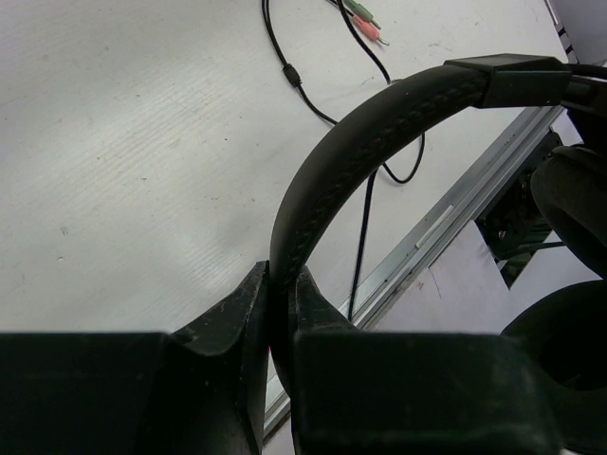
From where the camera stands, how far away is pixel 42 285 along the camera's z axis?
256mm

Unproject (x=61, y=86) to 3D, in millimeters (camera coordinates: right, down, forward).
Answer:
(-167, -103, 261)

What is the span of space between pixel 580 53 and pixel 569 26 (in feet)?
0.17

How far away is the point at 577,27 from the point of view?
0.56m

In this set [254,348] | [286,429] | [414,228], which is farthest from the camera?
[414,228]

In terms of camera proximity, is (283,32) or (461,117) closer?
(283,32)

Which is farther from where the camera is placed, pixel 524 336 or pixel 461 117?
pixel 461 117

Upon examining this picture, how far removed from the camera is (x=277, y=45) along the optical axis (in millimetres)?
331

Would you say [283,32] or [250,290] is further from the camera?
[283,32]

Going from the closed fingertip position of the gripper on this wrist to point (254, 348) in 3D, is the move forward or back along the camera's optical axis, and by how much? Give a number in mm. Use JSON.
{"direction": "back", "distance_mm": 64}

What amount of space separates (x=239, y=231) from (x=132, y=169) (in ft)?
0.32

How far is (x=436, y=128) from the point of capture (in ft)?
1.38

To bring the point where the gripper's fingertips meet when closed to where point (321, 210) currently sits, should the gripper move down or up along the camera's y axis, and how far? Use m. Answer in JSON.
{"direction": "up", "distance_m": 0.022}

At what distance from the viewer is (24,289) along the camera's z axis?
252mm

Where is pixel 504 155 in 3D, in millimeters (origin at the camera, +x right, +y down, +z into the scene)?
(265, -96, 472)

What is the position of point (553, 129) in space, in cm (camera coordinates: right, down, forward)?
(36.0, -14.3, 51.6)

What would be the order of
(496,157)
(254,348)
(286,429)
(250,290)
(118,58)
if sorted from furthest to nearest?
1. (496,157)
2. (286,429)
3. (118,58)
4. (250,290)
5. (254,348)

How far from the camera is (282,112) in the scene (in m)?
0.34

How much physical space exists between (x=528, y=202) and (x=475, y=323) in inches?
6.65

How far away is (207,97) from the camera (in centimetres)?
30.7

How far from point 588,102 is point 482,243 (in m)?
0.38

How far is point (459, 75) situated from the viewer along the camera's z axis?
0.10 metres

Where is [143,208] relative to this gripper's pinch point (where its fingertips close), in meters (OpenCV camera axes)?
(-0.112, -0.034, 0.136)

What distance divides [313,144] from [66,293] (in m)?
0.24

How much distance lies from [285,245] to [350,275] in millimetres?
269

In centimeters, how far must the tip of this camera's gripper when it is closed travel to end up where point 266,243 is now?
18.2

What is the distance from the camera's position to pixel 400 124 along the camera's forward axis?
97 mm
